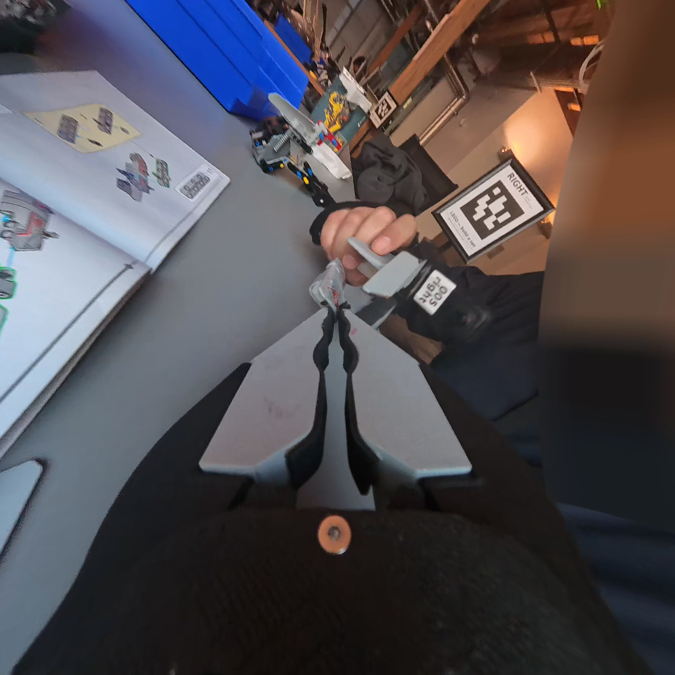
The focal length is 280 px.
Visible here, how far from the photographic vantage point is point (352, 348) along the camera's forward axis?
104 millimetres

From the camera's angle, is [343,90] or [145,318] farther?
[343,90]

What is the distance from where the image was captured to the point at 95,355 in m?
0.130

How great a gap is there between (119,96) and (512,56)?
6671mm

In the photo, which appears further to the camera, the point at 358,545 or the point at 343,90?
the point at 343,90

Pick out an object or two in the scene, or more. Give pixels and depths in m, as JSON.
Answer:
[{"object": "grey table", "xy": [204, 299], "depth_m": 0.194}]

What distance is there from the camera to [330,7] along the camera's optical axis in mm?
4872

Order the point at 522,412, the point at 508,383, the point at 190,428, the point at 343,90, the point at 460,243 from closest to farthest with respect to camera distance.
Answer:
the point at 190,428
the point at 522,412
the point at 508,383
the point at 343,90
the point at 460,243

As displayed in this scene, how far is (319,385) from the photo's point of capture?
0.089 m

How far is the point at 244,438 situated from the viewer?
7.1 cm

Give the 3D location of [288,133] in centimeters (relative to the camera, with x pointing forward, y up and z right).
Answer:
(36.7, 26.5, -6.4)

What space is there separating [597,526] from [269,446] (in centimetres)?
28.1

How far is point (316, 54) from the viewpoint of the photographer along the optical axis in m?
2.200

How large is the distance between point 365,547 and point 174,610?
0.098 feet

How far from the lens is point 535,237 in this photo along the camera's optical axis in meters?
4.867

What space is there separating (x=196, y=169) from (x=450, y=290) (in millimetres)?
279

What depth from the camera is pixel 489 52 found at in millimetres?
4808

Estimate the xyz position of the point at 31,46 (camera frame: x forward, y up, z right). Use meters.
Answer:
(0.198, 0.204, -0.215)
